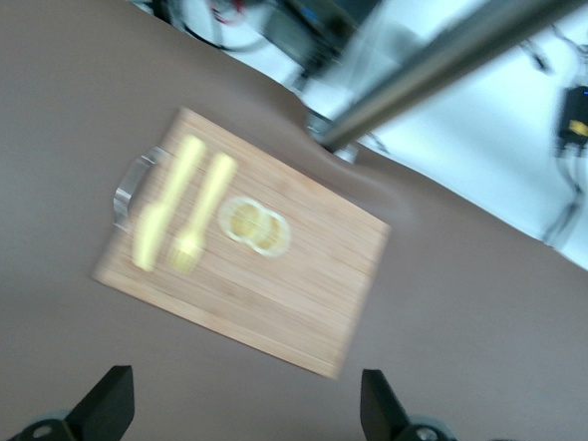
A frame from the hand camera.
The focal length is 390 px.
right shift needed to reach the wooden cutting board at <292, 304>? Yes.
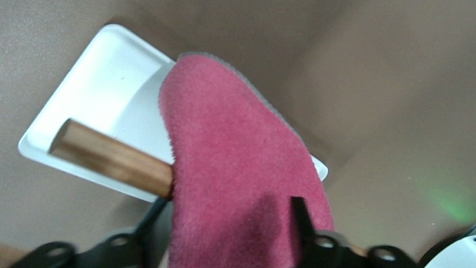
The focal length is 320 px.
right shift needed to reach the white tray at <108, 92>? No.
